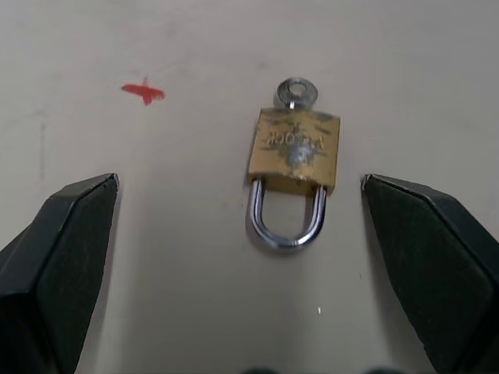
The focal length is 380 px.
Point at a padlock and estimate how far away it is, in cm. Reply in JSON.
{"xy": [296, 143], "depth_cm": 10.0}
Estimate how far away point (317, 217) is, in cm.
9.6
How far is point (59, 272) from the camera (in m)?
0.065
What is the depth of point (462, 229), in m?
0.067
